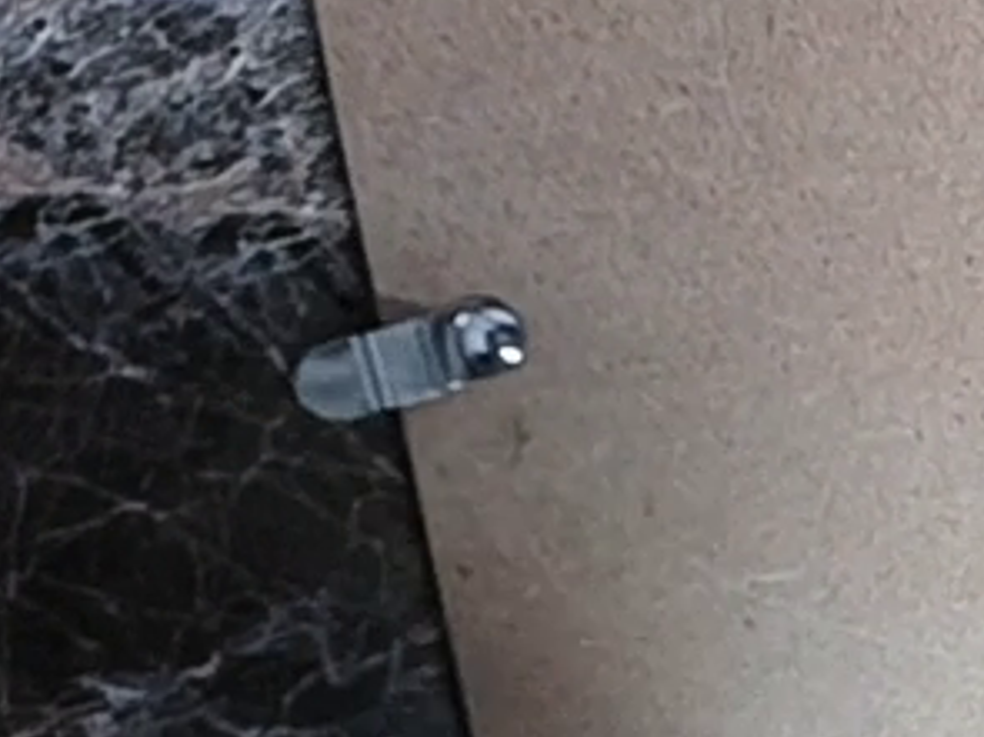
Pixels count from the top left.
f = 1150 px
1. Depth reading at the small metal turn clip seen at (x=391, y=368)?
Approx. 111 mm
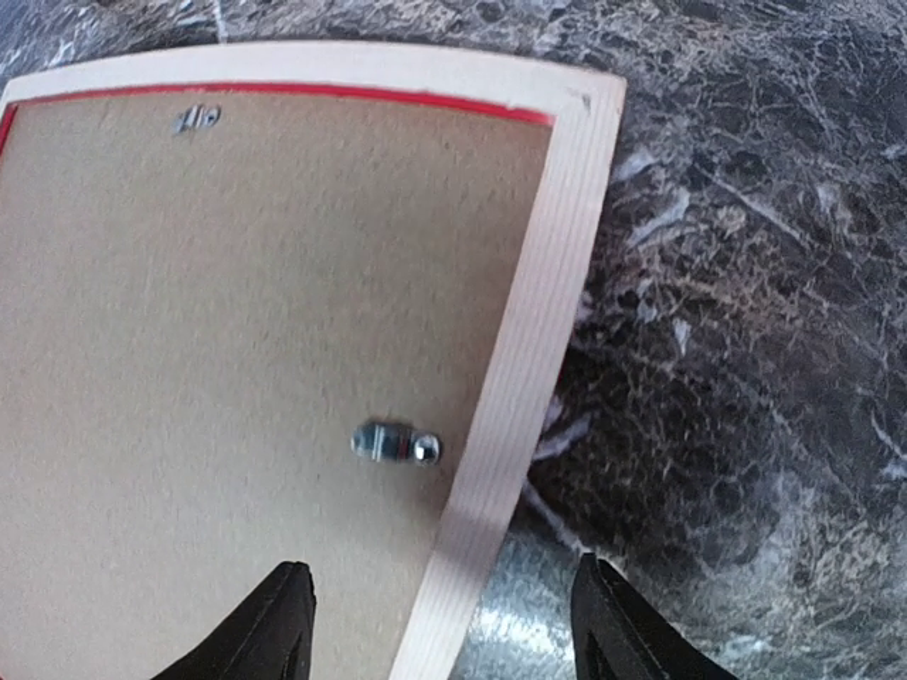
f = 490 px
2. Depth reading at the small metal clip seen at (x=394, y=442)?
Approx. 128 mm
